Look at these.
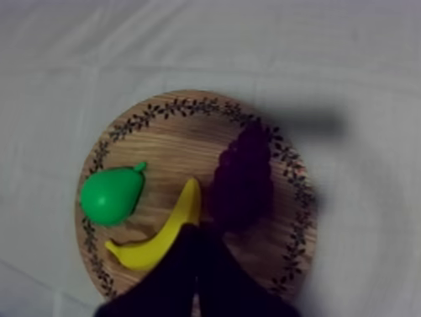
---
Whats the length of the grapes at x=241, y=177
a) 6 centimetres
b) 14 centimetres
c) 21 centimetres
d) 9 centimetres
d) 9 centimetres
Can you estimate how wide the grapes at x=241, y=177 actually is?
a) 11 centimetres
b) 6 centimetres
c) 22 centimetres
b) 6 centimetres
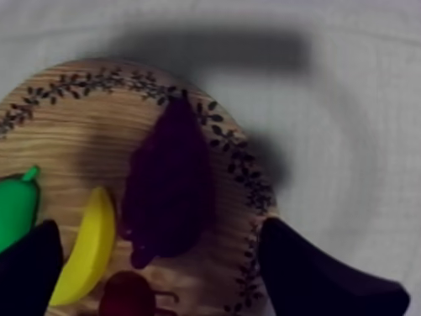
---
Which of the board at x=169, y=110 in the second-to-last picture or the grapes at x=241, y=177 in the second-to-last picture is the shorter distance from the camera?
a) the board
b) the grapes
b) the grapes
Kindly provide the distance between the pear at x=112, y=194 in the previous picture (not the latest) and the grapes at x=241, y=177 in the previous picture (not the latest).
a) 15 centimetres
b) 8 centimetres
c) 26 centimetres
a) 15 centimetres
